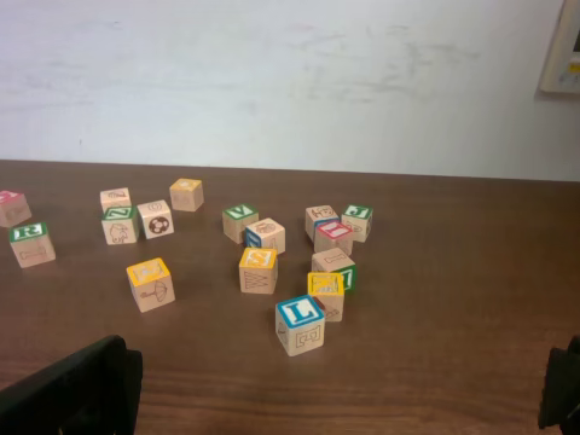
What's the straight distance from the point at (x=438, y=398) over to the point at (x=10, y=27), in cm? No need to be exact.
It comes to 68 cm.

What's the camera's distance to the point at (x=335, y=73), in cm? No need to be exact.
Roughly 55 cm.

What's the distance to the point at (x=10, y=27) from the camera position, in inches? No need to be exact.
22 in or so.

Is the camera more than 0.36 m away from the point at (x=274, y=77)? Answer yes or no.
Yes

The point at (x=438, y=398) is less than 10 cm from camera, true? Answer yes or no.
No

